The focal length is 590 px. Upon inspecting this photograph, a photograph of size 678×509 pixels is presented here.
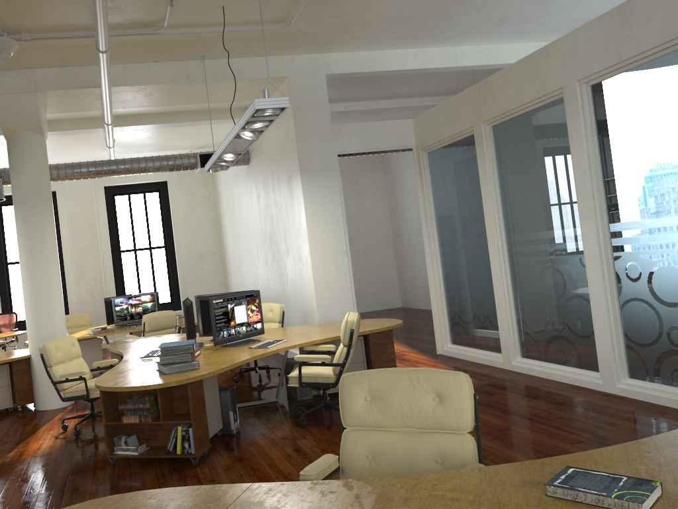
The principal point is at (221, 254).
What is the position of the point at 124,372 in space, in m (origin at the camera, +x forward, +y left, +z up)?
(5.42, 0.90, -1.09)

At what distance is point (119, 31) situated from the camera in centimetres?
669

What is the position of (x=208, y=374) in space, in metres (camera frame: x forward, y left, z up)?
(4.87, 0.11, -0.99)

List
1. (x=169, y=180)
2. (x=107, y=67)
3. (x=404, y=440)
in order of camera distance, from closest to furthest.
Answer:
(x=404, y=440) → (x=107, y=67) → (x=169, y=180)

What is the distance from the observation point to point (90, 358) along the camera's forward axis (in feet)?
32.7

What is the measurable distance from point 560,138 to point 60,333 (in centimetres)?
630

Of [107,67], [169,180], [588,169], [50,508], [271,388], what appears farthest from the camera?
[169,180]

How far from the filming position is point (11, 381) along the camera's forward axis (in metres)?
7.93

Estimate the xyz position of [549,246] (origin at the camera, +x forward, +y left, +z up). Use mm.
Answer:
(6198, -3457, 80)

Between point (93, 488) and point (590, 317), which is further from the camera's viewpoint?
point (590, 317)

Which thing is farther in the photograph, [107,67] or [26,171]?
[26,171]

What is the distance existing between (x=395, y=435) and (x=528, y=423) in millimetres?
2898

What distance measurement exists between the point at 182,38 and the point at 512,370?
18.4ft

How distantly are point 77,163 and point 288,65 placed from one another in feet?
14.0

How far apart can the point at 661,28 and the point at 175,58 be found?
17.3ft

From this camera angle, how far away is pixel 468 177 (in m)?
7.46

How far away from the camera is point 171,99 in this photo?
8.65 metres

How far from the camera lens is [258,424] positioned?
19.2ft

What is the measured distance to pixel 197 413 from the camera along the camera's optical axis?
4872 mm

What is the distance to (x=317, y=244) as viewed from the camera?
8.16 meters

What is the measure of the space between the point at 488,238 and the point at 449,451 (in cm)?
514

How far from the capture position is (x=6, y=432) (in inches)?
266

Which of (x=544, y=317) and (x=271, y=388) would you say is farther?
(x=271, y=388)
